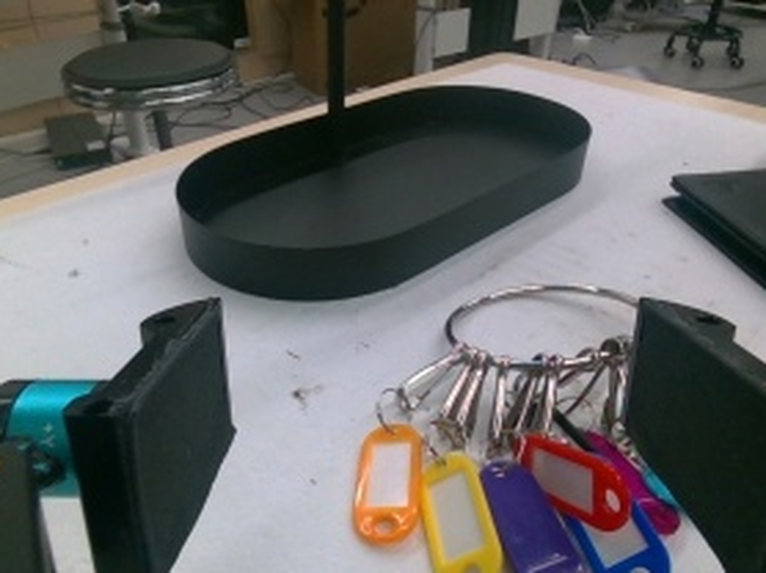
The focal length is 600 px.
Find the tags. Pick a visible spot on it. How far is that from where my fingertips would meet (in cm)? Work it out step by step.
Where the fingertips would meet: at (425, 370), depth ≈ 11.4 cm
Tags: at (508, 497), depth ≈ 19.3 cm
Forward = object depth − fingertip depth = 19.3 − 11.4 = 7.9 cm
Right of the fingertips ≈ 3.4 cm
Down from the fingertips ≈ 4.7 cm
Distance = √(forward² + right² + down²) = √(7.9² + 3.4² + 4.7²) = 9.8 cm
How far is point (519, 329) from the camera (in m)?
0.277
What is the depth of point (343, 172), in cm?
41.4
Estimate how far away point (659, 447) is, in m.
0.096
